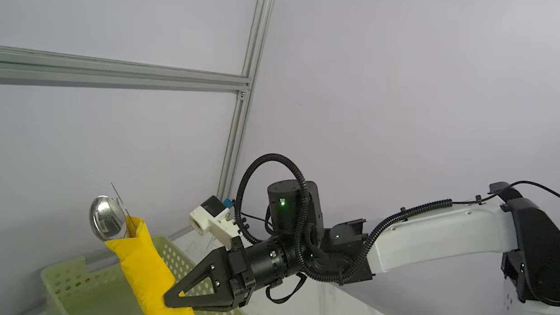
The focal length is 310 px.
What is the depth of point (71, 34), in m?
0.44
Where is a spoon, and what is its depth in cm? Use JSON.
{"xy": [106, 215], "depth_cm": 38.7}
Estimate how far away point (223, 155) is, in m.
0.90
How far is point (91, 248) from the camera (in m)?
0.60
